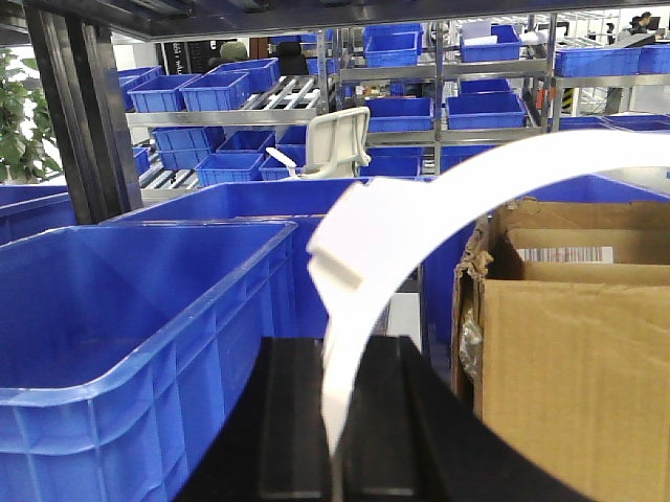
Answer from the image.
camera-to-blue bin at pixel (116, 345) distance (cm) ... 65.5
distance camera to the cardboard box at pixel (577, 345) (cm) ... 31.3
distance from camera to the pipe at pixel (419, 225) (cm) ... 9.7
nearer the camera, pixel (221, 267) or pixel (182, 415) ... pixel (182, 415)
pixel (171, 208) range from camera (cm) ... 86.2
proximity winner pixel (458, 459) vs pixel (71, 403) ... pixel (458, 459)
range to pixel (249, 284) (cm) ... 46.1
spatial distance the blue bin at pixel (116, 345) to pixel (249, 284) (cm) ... 29.3
